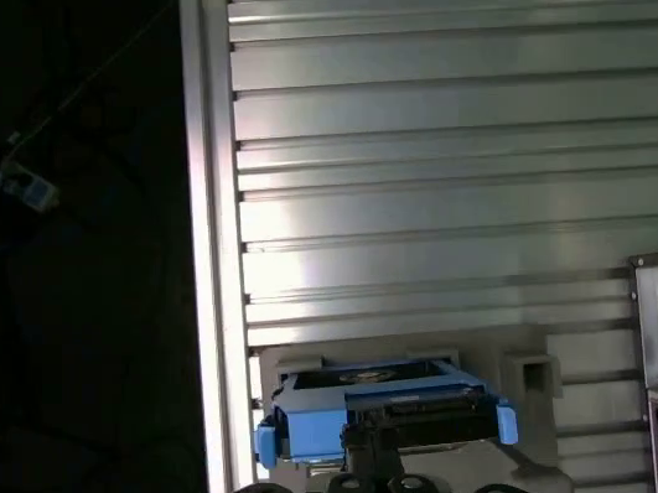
- Compared to the disk seen at (315, 432), how much farther from the lens is the ribbed metal table seen at (438, 154), in inches? Round it. Tell me briefly.
- Around 7 inches deeper.
- Distance of the pale grey holder seen at (528, 373) from camera < 6 inches? Yes or no?
- no
- How far does point (146, 99) lie from the point of view of this shot, in inches? Round it. Tell me briefly.
- It's 49 inches away.
- Need the farther of point (15, 81) and point (455, 6) from the camera. Tell me briefly.
- It would be point (15, 81).
- Distance of point (617, 203) from the lens, in inches? Round it. Tell me briefly.
- Its depth is about 15 inches.
